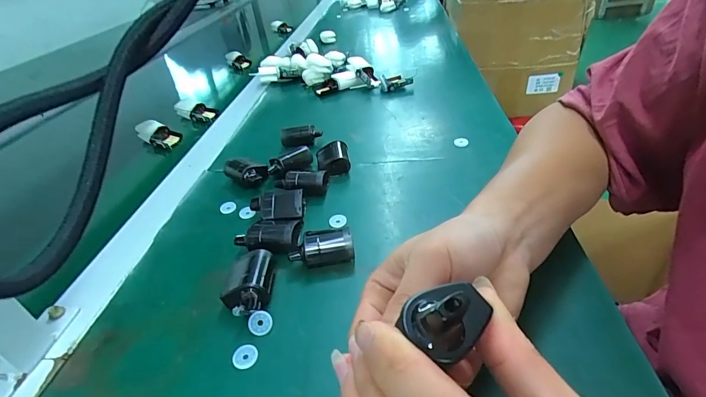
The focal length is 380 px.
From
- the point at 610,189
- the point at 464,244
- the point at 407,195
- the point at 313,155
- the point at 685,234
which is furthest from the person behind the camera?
the point at 313,155

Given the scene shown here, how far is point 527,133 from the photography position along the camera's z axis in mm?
342

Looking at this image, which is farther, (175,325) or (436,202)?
(436,202)

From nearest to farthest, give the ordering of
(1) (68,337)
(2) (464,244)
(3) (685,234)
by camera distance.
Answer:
1. (2) (464,244)
2. (3) (685,234)
3. (1) (68,337)

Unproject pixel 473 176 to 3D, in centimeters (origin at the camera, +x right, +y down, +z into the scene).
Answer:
(12.8, -2.3, 40.0)

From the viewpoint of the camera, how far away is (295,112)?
0.655 metres

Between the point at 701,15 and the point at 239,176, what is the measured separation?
41.3 cm

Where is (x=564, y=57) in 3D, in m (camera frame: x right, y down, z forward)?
(0.524, -0.351, 0.936)

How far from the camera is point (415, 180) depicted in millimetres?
417

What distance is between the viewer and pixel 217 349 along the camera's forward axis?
0.880ft

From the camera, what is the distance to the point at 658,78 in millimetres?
269

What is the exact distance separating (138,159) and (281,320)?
1.546ft

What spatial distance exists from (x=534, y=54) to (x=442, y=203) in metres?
0.763

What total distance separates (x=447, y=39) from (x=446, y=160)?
1.055 metres

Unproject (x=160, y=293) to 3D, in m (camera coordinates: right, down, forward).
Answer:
(-0.163, 0.081, 0.320)

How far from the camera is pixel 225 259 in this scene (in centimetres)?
34.2

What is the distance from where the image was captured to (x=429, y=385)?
0.342ft

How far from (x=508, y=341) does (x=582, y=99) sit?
28.5cm

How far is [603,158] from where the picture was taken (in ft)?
1.032

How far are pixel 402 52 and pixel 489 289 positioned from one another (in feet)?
4.353

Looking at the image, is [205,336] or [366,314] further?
[205,336]

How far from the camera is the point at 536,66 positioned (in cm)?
95.2

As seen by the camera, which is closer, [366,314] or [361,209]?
[366,314]
